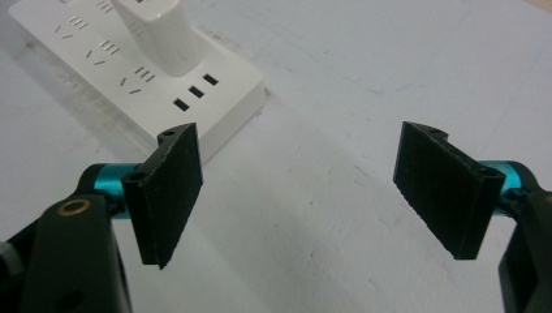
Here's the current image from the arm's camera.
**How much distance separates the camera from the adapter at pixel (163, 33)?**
171 mm

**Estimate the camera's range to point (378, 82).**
237 mm

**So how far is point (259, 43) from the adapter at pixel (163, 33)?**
105 mm

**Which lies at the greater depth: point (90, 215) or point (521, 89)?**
Point (521, 89)

